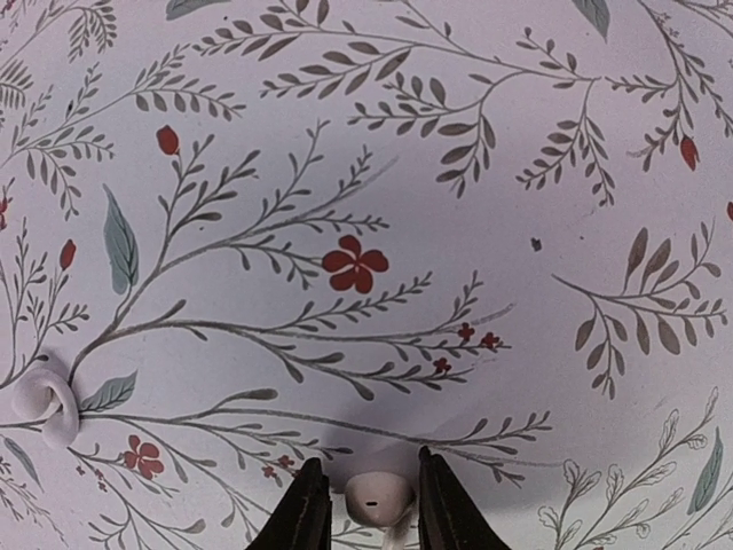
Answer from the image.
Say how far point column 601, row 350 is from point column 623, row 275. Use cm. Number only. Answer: 2.1
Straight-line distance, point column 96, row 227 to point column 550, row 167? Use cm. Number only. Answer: 12.9
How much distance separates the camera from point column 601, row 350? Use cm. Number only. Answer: 9.1
